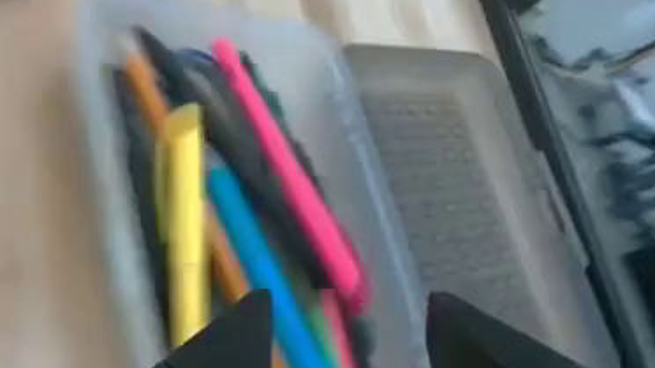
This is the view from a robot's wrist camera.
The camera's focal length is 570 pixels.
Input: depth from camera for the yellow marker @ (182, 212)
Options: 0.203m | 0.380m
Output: 0.203m
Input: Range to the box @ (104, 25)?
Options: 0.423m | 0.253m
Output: 0.253m
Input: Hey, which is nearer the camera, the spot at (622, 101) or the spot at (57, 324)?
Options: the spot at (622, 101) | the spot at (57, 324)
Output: the spot at (57, 324)
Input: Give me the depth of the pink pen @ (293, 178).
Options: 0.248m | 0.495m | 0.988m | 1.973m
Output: 0.248m
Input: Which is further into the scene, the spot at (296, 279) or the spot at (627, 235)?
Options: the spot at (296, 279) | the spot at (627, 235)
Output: the spot at (627, 235)
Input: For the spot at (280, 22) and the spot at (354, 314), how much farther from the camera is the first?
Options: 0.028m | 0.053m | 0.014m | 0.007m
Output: 0.053m
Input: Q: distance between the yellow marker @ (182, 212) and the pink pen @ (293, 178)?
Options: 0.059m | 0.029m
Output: 0.059m
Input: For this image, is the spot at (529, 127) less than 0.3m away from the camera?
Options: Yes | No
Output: No
